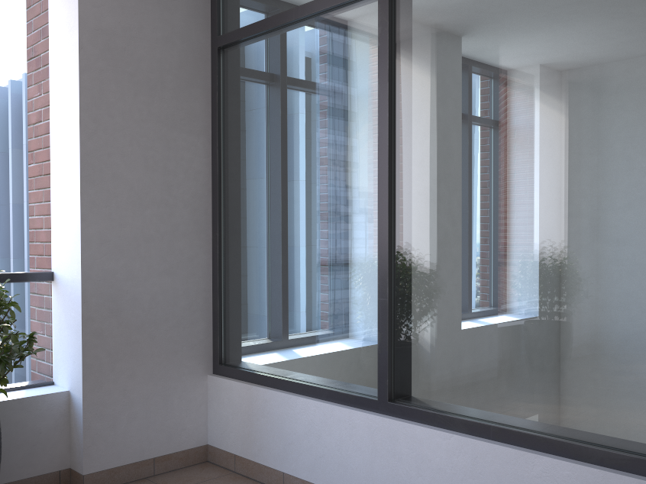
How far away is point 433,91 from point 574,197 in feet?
2.47

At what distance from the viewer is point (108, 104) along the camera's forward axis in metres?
3.41

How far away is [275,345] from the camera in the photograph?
3507 millimetres

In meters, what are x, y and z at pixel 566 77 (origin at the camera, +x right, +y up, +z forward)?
(0.85, 0.57, 2.40)

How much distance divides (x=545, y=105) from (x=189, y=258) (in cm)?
209

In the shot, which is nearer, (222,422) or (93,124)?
(93,124)

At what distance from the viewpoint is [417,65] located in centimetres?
286

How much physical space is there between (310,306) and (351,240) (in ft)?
1.40

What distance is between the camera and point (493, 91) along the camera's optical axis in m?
2.61

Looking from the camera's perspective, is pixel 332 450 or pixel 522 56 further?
pixel 332 450

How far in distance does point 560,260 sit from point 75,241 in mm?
2267

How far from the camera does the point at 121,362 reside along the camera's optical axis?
11.3 ft

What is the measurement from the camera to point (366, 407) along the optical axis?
3.03 metres

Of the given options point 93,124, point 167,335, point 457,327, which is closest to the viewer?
point 457,327

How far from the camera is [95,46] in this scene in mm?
3367

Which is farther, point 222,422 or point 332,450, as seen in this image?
point 222,422

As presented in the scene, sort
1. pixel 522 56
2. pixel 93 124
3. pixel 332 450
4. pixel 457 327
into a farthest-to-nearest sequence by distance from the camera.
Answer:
pixel 93 124 > pixel 332 450 > pixel 457 327 > pixel 522 56

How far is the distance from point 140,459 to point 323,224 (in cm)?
159

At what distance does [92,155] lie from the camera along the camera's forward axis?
3352 millimetres

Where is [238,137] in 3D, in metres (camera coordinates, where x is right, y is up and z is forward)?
(-0.46, 0.57, 3.72)

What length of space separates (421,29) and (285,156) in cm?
95

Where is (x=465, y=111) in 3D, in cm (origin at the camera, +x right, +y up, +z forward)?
(56, 51, 269)

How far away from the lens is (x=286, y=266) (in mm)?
3444
